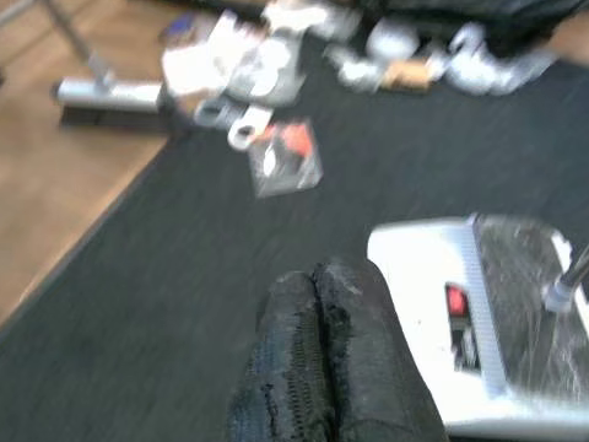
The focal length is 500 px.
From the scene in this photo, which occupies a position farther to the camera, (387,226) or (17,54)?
(17,54)

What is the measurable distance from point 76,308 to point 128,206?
7.28 inches

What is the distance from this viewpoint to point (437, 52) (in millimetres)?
1018

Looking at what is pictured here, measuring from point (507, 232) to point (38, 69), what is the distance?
0.95 meters

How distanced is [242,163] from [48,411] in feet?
1.55

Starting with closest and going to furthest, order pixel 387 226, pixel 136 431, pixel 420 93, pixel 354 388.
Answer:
pixel 354 388 → pixel 136 431 → pixel 387 226 → pixel 420 93

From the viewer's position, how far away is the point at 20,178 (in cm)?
86.7

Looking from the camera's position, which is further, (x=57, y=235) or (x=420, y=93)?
(x=420, y=93)

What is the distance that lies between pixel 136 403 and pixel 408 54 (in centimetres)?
80.8

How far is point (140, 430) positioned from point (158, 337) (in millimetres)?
122

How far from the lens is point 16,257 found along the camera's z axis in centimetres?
78.7

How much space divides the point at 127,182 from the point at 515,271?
0.62m

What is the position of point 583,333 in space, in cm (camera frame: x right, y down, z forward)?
(33.0, 12.8, 57.9)

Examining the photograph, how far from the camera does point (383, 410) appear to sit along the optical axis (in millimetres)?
61

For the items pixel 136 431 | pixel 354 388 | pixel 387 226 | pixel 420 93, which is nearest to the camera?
pixel 354 388

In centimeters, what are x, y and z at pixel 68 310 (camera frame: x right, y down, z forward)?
(-33.1, 13.0, 73.3)

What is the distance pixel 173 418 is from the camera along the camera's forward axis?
652mm

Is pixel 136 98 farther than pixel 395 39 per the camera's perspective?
No

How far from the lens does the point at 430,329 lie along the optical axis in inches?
26.35

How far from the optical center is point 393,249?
743 millimetres

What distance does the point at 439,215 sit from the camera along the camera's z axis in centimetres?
82.1

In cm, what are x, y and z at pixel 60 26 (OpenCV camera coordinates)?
(-34.8, -29.0, 73.1)

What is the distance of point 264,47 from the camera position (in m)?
1.04
